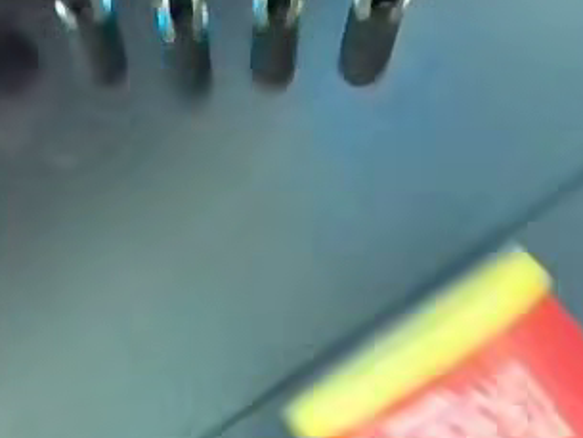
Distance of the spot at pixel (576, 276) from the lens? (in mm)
296

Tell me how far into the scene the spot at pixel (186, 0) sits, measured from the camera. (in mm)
144

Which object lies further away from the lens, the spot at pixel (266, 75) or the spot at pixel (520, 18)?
spot at pixel (520, 18)

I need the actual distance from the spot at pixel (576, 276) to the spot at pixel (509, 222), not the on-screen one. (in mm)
37

